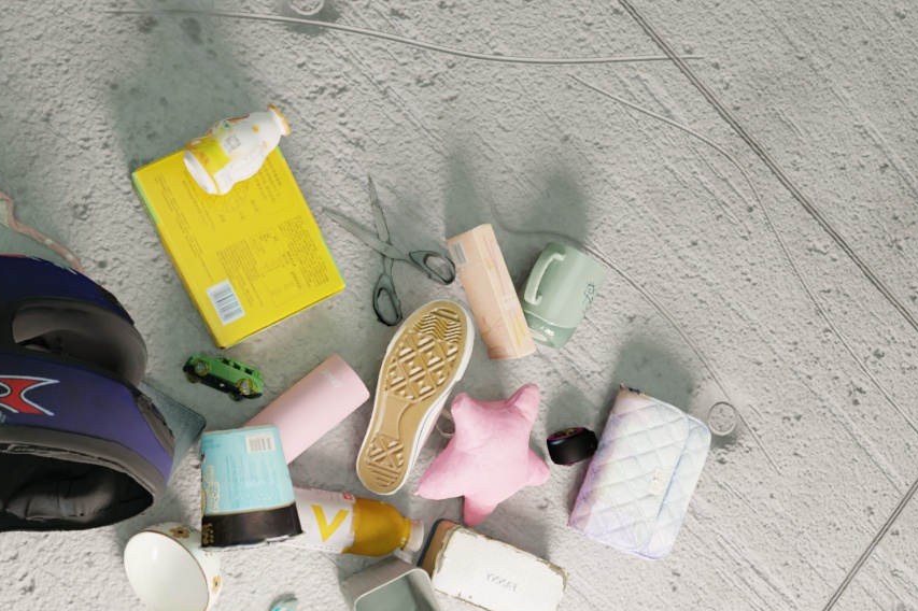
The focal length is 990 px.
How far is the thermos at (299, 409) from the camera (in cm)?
110.7
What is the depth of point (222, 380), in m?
1.08
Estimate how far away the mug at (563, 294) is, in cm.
116.8
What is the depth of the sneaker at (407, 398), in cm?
113.5
